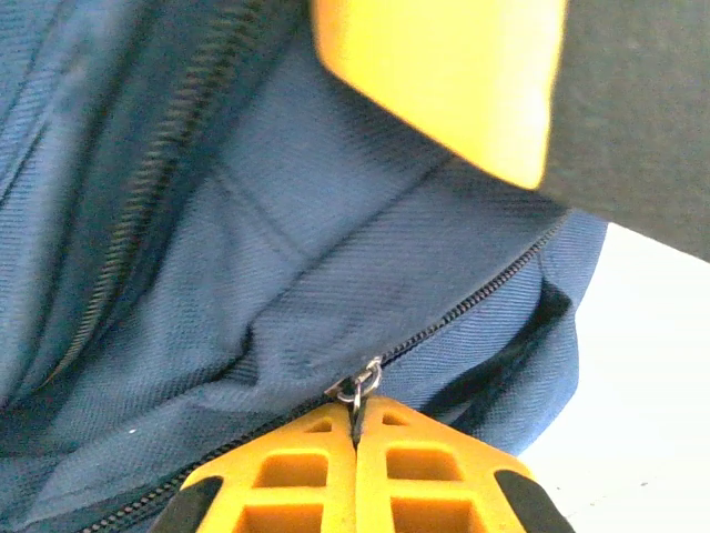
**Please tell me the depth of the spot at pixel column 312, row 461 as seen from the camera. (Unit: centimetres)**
About 7.1cm.

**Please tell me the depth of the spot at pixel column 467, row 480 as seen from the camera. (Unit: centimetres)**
About 6.2cm.

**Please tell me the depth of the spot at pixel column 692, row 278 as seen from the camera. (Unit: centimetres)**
About 24.8cm.

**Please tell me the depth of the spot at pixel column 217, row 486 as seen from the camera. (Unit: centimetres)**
About 6.1cm.

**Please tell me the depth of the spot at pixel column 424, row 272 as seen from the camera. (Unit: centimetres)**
About 7.2cm.

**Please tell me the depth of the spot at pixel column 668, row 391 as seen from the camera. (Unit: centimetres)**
About 23.5cm.

